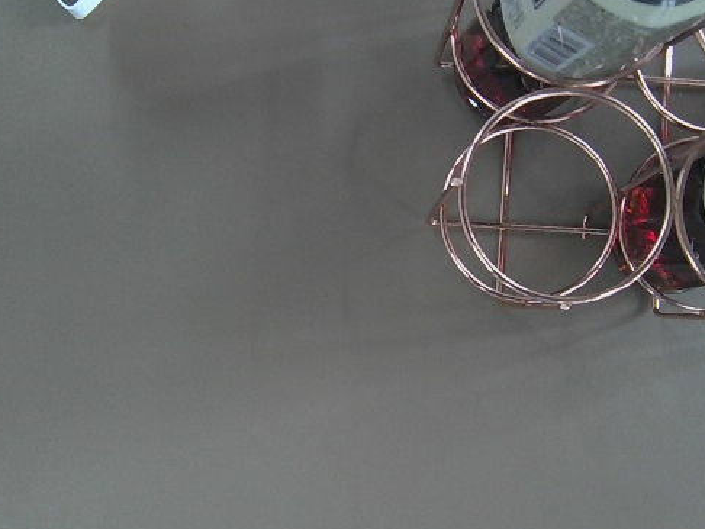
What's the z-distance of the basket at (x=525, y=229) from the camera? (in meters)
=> I'd estimate 0.385 meters.
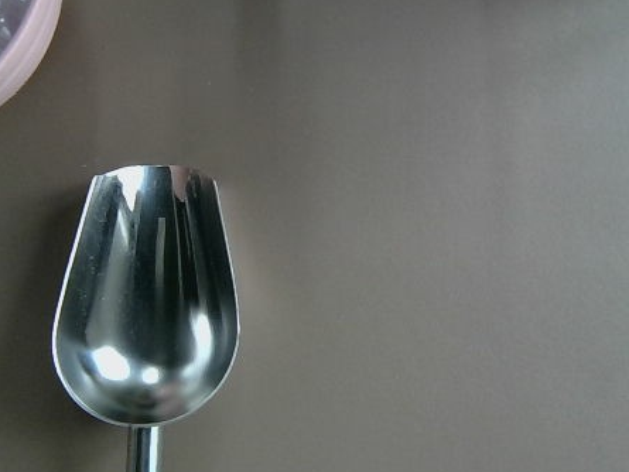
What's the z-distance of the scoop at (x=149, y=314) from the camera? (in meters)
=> I'd estimate 0.366 meters.
